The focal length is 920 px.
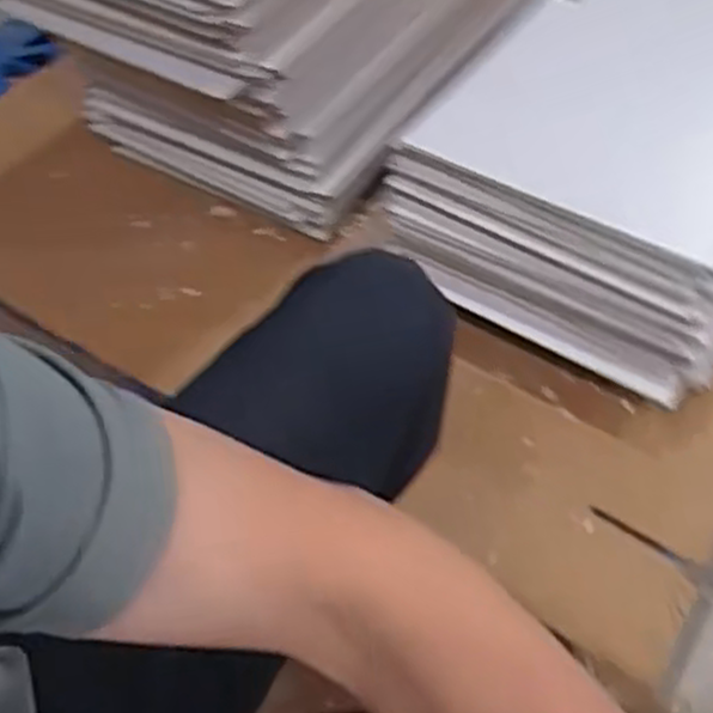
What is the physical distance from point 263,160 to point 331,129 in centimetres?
8.0

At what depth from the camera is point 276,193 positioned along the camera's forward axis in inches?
40.43

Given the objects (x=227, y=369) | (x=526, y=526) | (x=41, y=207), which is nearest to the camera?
(x=227, y=369)

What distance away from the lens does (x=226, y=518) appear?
1.210 ft

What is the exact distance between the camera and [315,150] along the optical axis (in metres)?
0.969

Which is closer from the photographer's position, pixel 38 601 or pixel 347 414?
pixel 38 601

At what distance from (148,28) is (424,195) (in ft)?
1.022

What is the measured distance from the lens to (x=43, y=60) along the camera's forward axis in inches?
50.98

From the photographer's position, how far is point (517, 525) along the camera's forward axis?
2.783ft

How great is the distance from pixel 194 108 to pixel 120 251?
212mm

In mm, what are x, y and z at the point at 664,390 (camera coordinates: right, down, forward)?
(282, 30, 830)

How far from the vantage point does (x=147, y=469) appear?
1.073ft

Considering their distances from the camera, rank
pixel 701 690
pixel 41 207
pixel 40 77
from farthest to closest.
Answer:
pixel 40 77, pixel 41 207, pixel 701 690

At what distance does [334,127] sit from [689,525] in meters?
0.534

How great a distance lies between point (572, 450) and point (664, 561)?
0.124m

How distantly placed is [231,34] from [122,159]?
0.350 metres

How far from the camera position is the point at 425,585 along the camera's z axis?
0.413 m

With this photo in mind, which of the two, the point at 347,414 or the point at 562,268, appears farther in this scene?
the point at 562,268

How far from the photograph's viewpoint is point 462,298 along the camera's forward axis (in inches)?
36.02

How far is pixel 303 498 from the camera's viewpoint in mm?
401

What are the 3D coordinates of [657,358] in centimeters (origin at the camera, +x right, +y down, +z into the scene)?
(27.7, 0.1, 83.0)

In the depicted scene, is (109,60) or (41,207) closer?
(109,60)

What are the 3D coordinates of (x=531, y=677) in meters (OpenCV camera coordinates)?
(0.078, 0.138, 0.418)
